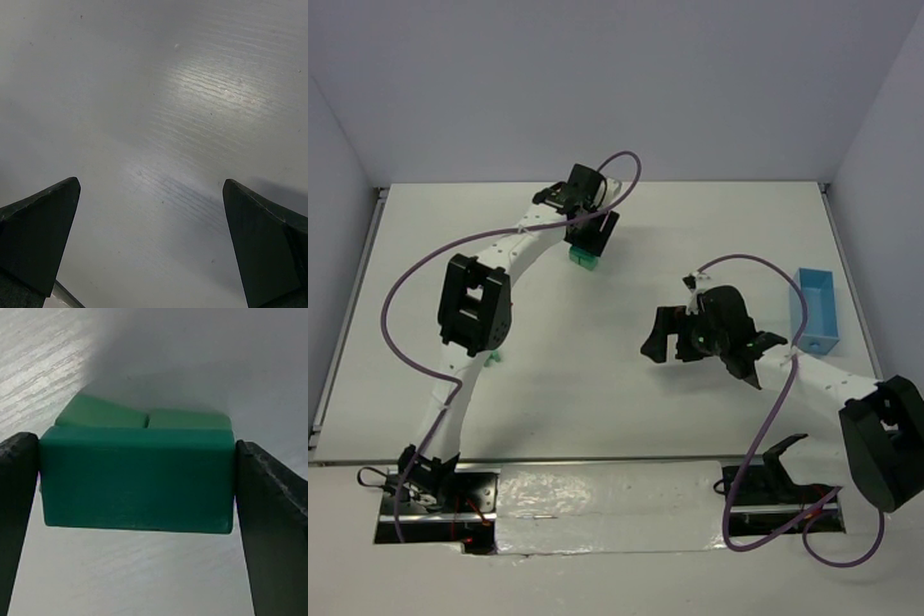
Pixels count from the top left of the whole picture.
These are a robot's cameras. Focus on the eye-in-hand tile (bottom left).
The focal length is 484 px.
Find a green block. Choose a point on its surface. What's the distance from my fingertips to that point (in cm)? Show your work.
Where the fingertips would meet: pixel (133, 448), depth ≈ 14.9 cm
Green block: pixel (138, 486), depth ≈ 14.4 cm
Forward = object depth - fingertip depth = 14.4 - 14.9 = -0.5 cm
Right of the fingertips ≈ 0.1 cm
Down from the fingertips ≈ 1.1 cm
Distance = √(forward² + right² + down²) = √((-0.5)² + 0.1² + 1.1²) = 1.2 cm
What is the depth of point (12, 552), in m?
0.13
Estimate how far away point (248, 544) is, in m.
0.13
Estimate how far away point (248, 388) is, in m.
0.18
